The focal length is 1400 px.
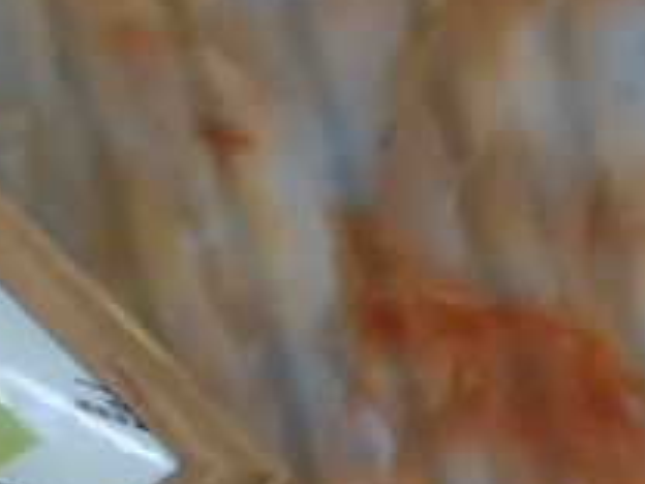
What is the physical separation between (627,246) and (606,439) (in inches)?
2.58

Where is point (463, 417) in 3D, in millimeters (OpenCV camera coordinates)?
(48, 60, 475)

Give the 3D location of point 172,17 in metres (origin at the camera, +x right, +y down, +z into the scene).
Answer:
(-0.052, -0.078, 0.491)

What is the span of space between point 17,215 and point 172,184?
0.054m

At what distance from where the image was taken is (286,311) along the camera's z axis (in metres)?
0.483

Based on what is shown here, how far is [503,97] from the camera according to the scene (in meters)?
0.477

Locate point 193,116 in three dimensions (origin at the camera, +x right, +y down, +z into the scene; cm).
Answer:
(-4.5, -4.3, 48.9)

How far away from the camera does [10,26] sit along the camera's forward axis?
0.498 metres

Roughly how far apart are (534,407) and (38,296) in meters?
0.171

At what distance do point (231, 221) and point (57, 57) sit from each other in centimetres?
8.4

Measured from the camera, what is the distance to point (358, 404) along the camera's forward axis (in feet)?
1.573

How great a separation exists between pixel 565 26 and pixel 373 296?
0.112m

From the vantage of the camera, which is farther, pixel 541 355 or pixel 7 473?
pixel 541 355

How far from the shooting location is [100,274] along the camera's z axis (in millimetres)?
491

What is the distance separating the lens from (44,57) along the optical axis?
0.496 m

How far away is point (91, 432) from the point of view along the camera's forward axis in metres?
0.437

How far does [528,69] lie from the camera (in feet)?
1.561

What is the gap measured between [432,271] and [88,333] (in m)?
0.118

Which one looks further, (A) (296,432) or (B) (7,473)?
(A) (296,432)

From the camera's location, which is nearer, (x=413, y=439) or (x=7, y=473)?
(x=7, y=473)

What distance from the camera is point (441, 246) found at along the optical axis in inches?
18.80
